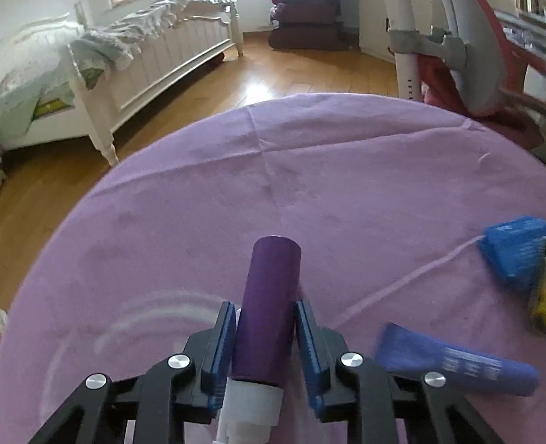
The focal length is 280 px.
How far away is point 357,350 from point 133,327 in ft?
0.38

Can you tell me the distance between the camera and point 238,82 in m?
1.84

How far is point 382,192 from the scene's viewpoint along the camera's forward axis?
0.596 feet

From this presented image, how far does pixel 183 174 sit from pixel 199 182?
0.063 ft

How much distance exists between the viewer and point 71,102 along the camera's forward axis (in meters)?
1.02

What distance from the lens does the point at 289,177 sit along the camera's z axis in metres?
0.20

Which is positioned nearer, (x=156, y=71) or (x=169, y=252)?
(x=169, y=252)

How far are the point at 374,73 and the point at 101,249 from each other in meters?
2.32

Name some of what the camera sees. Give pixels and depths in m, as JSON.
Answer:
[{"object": "white cap", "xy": [247, 423], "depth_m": 0.085}, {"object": "round table", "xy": [361, 176], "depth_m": 0.193}, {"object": "purple tube", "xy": [267, 306], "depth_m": 0.110}]

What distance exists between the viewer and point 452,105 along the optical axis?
1.908 ft

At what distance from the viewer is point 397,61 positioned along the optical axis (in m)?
0.66

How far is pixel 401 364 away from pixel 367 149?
16.6cm

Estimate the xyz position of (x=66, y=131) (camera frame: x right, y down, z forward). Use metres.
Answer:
(-1.158, -0.541, 1.192)

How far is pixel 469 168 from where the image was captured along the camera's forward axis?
0.20m

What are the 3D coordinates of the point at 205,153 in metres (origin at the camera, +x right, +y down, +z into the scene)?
(-0.056, -0.058, 0.223)

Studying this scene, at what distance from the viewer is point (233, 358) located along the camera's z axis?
0.321 feet

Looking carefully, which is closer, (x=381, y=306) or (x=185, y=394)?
(x=185, y=394)

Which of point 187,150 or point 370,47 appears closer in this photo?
point 187,150
